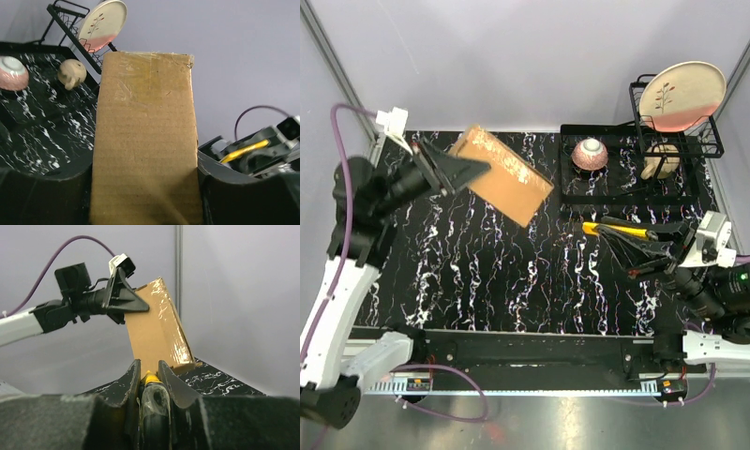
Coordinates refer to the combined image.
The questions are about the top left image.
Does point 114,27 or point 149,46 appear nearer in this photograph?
point 114,27

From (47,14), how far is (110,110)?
30.29 inches

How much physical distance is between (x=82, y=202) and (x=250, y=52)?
80.9cm

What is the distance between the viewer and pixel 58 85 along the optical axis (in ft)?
2.416

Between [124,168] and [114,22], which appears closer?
[124,168]

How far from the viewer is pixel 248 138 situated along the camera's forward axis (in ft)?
1.249

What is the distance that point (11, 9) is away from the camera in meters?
0.561

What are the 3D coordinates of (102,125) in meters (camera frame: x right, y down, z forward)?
(-0.024, 0.005, 0.089)

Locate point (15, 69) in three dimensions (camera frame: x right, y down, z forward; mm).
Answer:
(-402, -134, 536)

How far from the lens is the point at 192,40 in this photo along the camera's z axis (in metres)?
0.761

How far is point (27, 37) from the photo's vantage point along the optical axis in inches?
27.41

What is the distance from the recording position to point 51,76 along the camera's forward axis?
733 mm

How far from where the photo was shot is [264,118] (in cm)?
77.2

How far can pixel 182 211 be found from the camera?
0.263ft

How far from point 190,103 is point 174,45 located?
0.757 meters

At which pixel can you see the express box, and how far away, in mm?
[145,140], 88 mm

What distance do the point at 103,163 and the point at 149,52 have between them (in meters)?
0.065

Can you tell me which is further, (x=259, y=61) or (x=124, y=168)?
(x=259, y=61)
